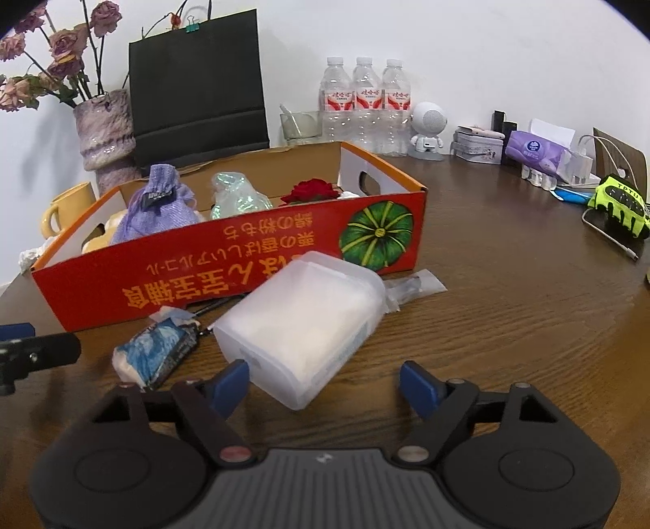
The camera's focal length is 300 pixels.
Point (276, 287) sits 168 mm from the camera.
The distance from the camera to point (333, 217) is 201 mm.
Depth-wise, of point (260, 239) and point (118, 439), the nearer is point (118, 439).
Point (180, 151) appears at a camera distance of 464 mm.
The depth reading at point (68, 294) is 178 mm.
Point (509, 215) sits 352 mm from the camera.
